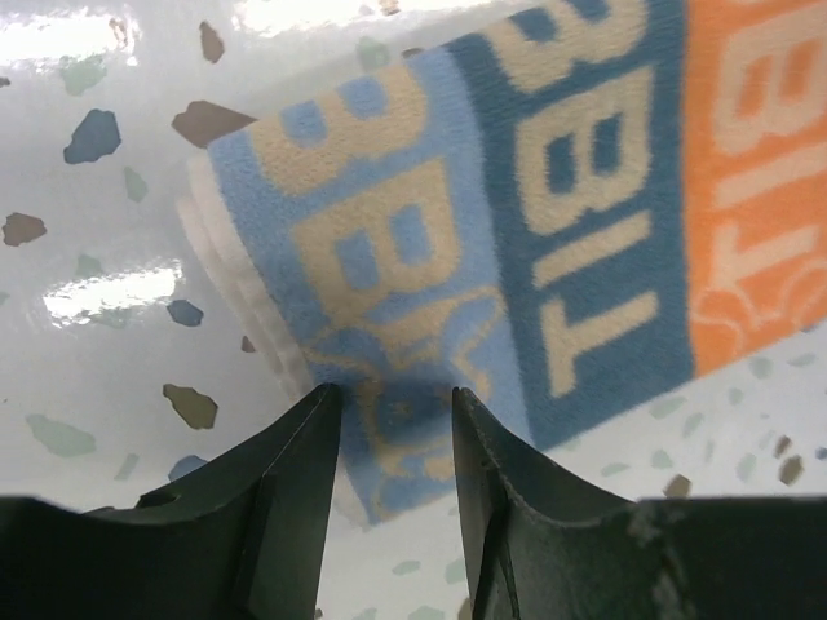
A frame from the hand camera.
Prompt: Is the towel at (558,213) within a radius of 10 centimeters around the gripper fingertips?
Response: yes

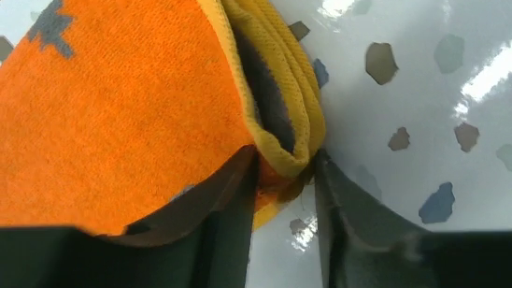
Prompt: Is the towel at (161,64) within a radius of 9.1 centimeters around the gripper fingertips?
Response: yes

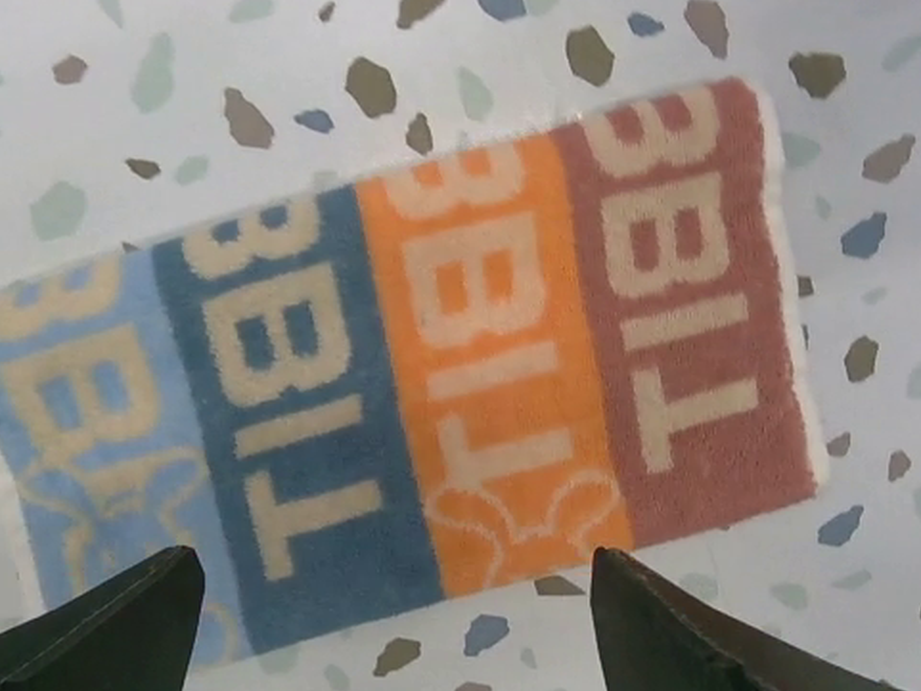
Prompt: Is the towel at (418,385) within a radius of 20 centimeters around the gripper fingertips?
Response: yes

